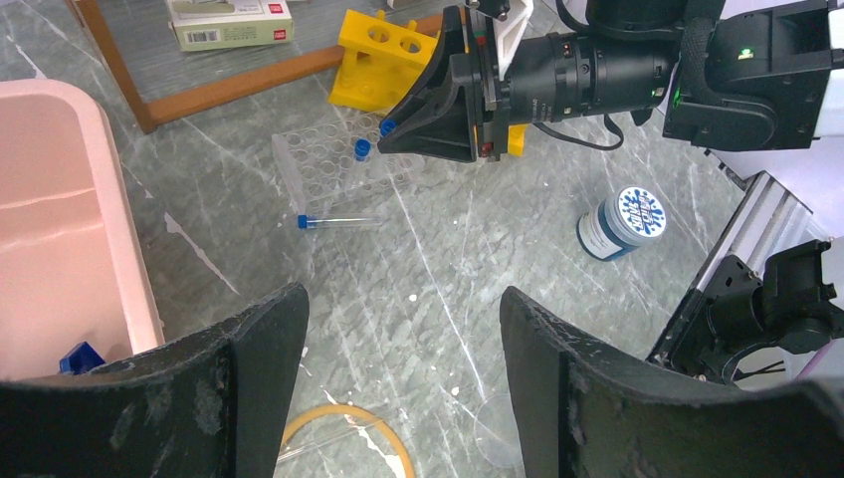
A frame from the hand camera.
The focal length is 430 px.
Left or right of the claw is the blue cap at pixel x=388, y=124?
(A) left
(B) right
(A) left
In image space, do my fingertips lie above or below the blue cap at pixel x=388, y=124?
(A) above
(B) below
(B) below
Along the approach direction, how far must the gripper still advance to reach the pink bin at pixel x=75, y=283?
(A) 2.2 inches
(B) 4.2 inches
(B) 4.2 inches
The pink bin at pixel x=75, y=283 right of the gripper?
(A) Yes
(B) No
(B) No
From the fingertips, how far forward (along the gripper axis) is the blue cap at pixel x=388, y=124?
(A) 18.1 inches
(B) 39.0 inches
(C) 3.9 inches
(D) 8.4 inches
(D) 8.4 inches
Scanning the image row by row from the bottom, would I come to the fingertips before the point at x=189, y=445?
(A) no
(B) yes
(A) no
